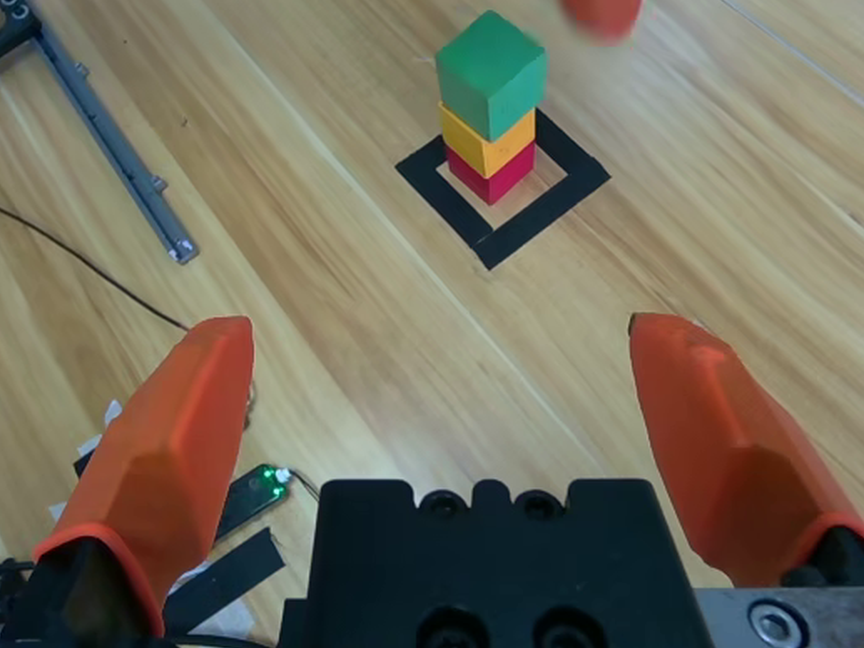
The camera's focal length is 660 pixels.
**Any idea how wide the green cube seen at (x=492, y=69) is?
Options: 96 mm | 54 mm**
54 mm

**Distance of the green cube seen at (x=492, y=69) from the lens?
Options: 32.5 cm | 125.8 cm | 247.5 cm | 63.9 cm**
32.5 cm

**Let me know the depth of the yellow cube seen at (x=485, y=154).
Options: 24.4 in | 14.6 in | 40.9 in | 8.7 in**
14.6 in

